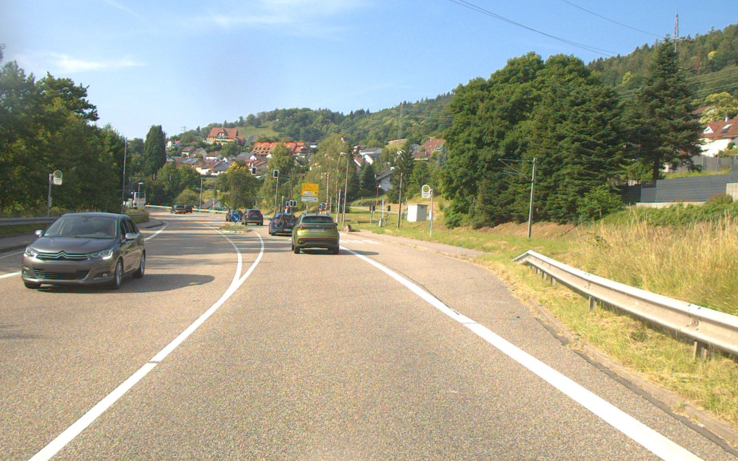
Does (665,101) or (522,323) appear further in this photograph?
(665,101)

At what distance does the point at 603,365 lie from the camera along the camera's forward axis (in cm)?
762

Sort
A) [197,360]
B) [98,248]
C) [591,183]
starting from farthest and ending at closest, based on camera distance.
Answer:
1. [591,183]
2. [98,248]
3. [197,360]

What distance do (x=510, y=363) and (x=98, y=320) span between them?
19.6ft

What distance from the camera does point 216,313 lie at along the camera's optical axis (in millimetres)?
11001

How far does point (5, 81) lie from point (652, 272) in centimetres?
3875

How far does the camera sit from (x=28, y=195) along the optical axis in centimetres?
4043

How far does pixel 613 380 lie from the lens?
6.90m

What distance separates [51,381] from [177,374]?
112 cm

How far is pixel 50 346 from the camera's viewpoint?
8079 mm

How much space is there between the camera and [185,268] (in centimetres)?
1961

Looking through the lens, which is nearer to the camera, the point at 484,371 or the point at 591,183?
the point at 484,371

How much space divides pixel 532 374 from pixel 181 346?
4.02 metres

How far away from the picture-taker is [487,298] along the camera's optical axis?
1378cm

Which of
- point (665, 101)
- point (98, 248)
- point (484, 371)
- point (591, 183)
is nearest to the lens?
point (484, 371)

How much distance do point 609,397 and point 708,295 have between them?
4482mm

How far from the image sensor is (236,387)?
6493mm

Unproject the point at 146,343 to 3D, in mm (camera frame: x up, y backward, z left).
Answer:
(-1277, -8474, 2644)

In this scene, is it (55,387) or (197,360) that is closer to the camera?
(55,387)

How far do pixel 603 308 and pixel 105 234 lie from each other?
421 inches

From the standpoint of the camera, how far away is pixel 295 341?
8.75 meters

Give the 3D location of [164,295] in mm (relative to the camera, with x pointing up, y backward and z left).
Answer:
(-1161, -13286, 3822)

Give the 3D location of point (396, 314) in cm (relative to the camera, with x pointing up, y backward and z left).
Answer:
(-125, -1117, -43)
